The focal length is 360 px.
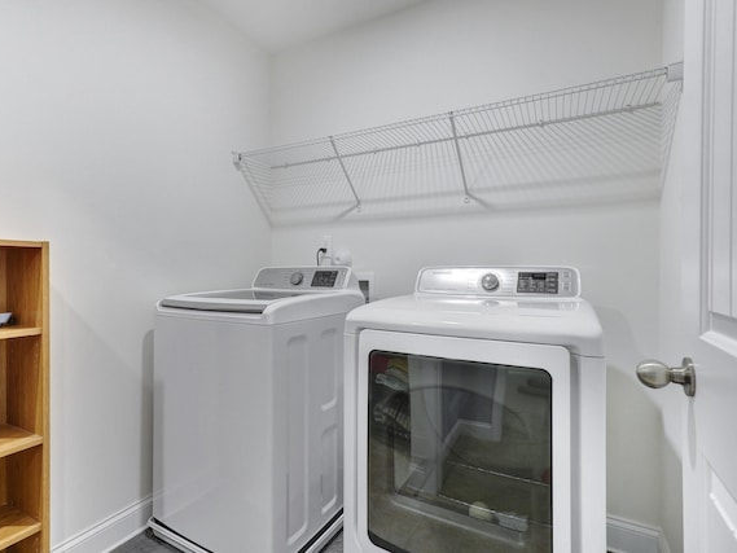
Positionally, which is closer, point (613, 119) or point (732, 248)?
point (732, 248)

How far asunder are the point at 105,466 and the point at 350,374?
4.14 feet

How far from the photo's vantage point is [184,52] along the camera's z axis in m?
1.93

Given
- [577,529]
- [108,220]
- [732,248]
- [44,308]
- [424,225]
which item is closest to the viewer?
[732,248]

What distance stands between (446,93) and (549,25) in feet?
1.77

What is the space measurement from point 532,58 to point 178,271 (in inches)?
82.8

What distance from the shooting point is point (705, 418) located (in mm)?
605

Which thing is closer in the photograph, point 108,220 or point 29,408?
point 29,408

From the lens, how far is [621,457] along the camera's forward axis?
1.65 m

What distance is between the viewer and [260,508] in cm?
131

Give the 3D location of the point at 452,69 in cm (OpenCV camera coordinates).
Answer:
(46, -113, 199)

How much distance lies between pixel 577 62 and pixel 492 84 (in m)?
0.37

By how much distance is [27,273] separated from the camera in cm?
124

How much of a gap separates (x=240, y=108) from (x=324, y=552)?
2487 millimetres

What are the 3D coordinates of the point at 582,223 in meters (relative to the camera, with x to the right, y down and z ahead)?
(0.99, -0.25, 1.72)

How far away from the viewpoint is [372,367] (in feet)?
3.95

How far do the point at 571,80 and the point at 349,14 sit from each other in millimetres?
1333

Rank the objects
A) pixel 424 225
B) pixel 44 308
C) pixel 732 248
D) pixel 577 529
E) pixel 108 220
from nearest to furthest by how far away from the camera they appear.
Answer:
pixel 732 248
pixel 577 529
pixel 44 308
pixel 108 220
pixel 424 225

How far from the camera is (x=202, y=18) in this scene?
2035mm

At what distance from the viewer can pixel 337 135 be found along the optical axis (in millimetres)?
2212

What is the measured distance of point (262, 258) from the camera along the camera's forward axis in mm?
2468

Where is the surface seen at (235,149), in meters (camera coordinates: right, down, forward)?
(-0.85, -0.80, 2.24)

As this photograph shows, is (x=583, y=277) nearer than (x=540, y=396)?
No
